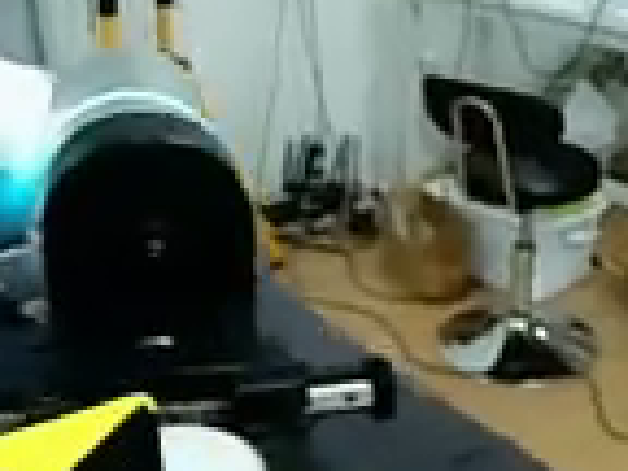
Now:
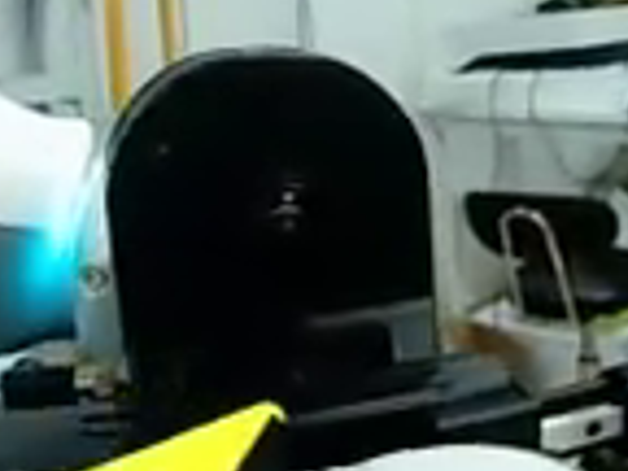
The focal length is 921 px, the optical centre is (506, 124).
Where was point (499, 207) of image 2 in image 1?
[453, 93]
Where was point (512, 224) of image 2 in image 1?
[464, 111]
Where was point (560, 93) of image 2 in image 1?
out of view
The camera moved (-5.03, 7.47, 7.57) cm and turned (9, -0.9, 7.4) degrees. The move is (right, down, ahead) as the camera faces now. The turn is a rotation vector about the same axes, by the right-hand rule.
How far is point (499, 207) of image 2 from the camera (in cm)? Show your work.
Same point in image 1: (453, 93)
Lens distortion: small
Corrected for the turn = (453, 93) rotated by (-9, 0.9, -7.4) degrees = (473, 244)
Disparity in y = 244 - 207 = 37 px
Pixels from centre = 244 - 124 = 120 px
Depth = (focal length * move down - pixels from centre * move ahead) / disparity = (921 * 7.47 - 120 * 7.57) / 37 = (6879.87 - 908.4) / 37 = 5971.47 / 37 = 161.4 cm
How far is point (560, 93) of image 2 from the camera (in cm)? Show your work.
Same point in image 1: out of view, so can't triangulate
Depth by eye ≈ 212.2 cm
